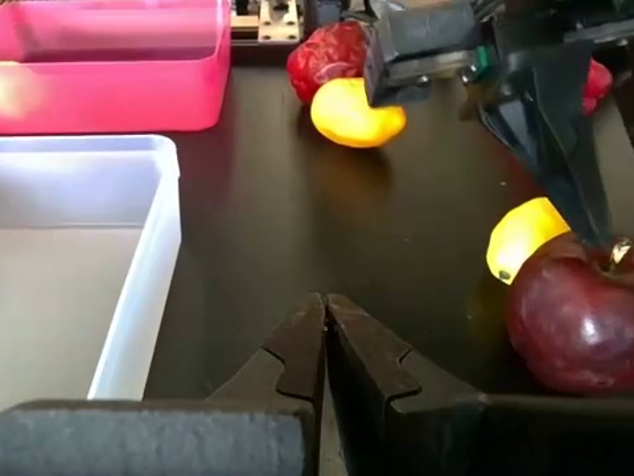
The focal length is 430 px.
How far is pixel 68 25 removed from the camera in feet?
1.56

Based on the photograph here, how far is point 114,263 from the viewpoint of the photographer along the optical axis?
0.26 m

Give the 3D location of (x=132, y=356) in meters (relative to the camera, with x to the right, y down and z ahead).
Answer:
(-0.079, 0.051, 0.178)

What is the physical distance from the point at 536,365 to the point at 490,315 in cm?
5.1

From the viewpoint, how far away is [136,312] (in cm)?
18.1

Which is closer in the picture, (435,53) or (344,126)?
(435,53)

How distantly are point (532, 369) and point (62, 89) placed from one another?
0.39 metres

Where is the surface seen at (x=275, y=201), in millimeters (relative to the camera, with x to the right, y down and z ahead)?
(-31, -27, 315)

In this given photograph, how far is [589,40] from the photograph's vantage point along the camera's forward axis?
16.2cm

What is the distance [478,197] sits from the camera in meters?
0.33

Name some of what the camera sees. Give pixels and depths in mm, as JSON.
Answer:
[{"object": "fruit", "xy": [602, 311], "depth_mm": 171}]

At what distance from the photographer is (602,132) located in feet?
1.32

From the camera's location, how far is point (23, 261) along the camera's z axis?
0.26 m

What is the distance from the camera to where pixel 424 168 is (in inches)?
13.84

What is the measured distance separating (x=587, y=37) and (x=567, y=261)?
0.285ft

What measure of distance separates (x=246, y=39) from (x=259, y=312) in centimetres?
43.1

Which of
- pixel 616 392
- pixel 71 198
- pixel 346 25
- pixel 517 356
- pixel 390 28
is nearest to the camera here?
pixel 390 28

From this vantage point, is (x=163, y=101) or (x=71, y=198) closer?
(x=71, y=198)
